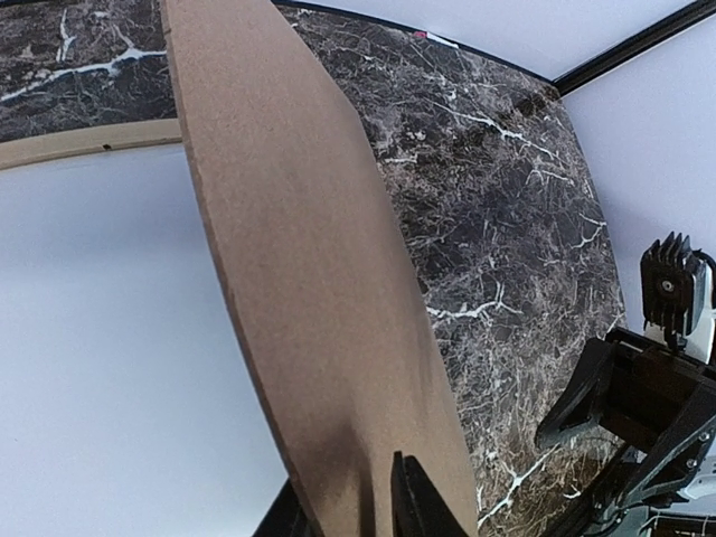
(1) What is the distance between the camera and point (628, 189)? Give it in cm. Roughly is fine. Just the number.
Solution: 62
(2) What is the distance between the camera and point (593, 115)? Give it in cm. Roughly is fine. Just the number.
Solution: 66
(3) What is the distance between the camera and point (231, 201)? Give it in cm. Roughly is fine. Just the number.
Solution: 8
